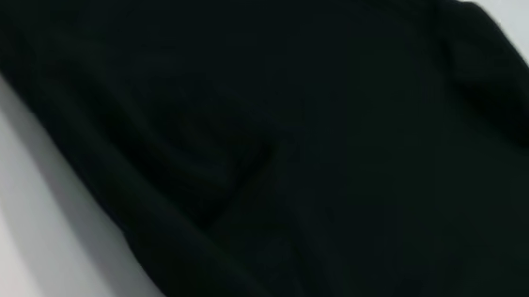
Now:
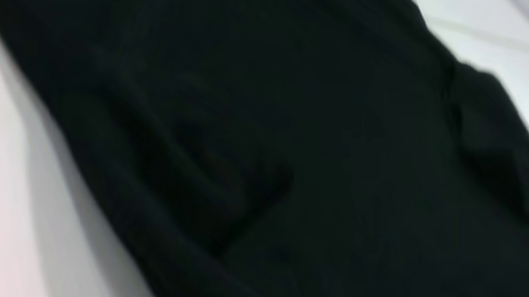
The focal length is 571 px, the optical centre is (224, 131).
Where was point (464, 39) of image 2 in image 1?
out of view
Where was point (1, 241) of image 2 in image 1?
out of view
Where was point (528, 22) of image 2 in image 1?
out of view
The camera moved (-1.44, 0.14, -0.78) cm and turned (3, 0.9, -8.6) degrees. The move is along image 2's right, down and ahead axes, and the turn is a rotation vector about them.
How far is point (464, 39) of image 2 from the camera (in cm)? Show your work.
Match in image 1: out of view, so can't triangulate
Estimated depth ≈ 71.0 cm
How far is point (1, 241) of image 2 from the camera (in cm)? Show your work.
Match in image 1: out of view, so can't triangulate
Estimated depth ≈ 22.0 cm
